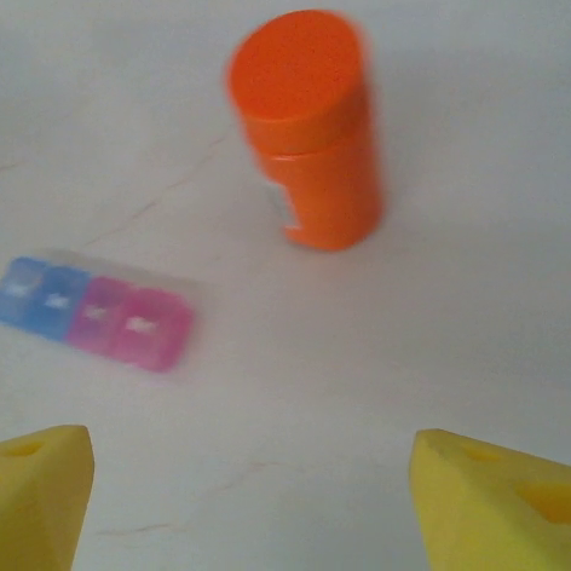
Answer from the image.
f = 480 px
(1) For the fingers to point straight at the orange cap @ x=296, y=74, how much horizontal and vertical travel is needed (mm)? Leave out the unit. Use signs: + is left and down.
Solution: [-15, -62]
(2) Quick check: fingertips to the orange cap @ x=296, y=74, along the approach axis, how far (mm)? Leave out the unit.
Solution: 107
